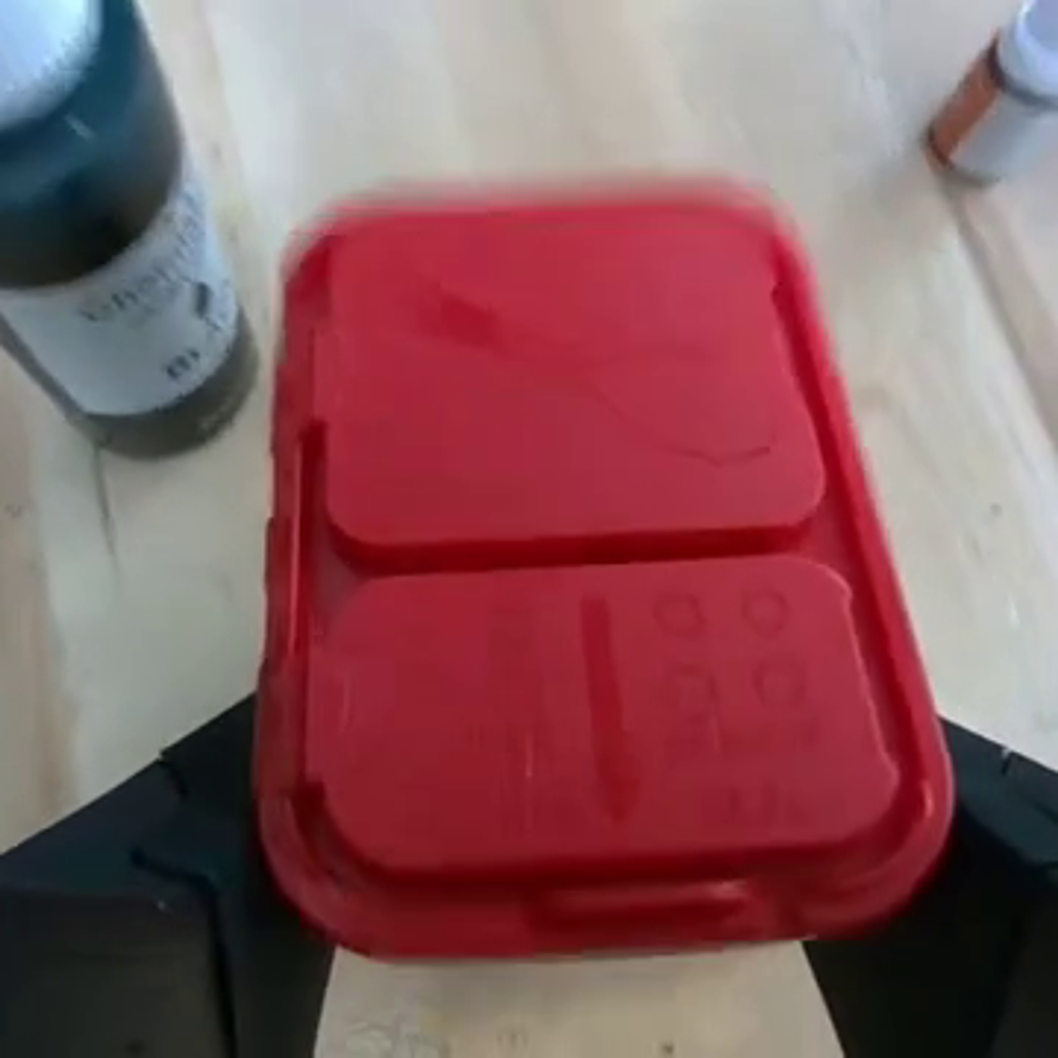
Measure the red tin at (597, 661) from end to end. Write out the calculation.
True span ≈ 6.1 cm
Edges: (578, 188), (609, 955)
Span in pixels = sqrt((609 - 578)^2 + (955 - 188)^2) = 768 px
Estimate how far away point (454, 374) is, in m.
0.075
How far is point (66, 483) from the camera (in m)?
0.159
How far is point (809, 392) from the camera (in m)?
0.077
